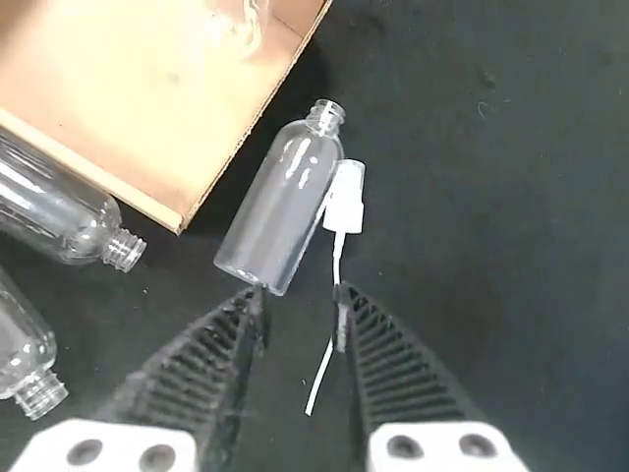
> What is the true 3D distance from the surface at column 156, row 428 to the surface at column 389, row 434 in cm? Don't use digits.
Four centimetres.
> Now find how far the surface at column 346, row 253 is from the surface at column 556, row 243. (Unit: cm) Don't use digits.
Fifteen centimetres.
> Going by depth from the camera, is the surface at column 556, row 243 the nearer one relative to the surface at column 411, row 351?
Nope.
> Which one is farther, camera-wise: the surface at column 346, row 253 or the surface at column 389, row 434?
The surface at column 346, row 253.
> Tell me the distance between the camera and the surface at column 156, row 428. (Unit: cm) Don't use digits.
Eight centimetres.
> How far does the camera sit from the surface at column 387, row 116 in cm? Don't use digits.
Twenty-eight centimetres.
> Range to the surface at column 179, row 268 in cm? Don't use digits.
Twenty-five centimetres.
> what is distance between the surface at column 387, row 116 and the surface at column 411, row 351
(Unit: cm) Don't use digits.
Twenty centimetres.
